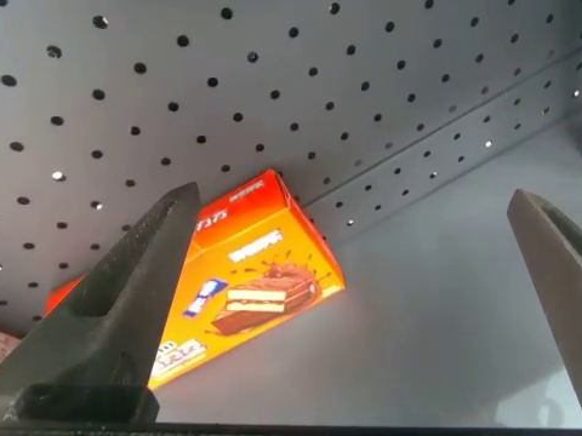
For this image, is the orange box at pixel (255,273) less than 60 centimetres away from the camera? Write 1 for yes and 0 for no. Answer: 1
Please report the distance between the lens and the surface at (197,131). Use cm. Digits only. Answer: 25.3
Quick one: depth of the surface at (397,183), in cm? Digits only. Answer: 31.3
